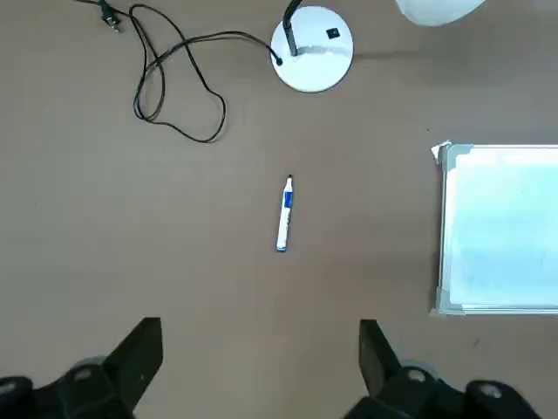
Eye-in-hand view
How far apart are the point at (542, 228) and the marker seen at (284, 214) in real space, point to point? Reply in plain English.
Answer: 44.7 cm
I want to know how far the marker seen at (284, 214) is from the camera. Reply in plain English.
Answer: Roughly 59.4 cm.
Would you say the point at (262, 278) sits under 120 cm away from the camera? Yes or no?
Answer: yes
